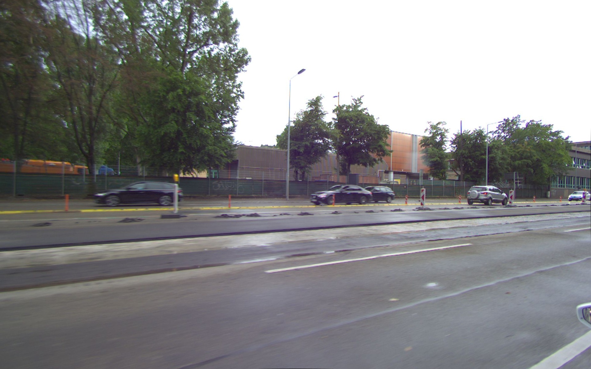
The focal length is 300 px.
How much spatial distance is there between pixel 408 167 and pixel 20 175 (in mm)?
65307

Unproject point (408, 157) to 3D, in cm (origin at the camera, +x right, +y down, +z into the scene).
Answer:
(2518, -639, 6871)

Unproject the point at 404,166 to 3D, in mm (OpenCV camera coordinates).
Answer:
(23889, -4338, 67826)

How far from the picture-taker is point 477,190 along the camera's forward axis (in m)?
24.8

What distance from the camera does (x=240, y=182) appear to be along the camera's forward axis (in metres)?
27.5

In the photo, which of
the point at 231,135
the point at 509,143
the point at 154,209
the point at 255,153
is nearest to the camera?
the point at 154,209

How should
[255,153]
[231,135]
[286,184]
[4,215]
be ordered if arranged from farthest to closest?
[255,153] → [286,184] → [231,135] → [4,215]

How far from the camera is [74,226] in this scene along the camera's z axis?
8.39 m

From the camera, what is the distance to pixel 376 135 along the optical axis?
1327 inches

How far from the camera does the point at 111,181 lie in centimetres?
2249

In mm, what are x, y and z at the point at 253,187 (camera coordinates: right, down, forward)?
(-4094, 28, 28252)

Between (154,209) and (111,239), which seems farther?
(154,209)

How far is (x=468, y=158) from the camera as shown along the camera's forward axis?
147 ft

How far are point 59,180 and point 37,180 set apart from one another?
1168 mm

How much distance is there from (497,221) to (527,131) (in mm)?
53971

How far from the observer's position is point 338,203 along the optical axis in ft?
65.4

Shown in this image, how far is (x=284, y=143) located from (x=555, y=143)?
163 ft

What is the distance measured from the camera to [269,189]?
95.2ft

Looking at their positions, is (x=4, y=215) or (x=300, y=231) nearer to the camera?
(x=300, y=231)

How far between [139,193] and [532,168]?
61.4 m

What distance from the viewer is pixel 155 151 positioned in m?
24.8

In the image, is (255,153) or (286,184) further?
(255,153)

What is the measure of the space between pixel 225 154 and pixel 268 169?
2399 cm
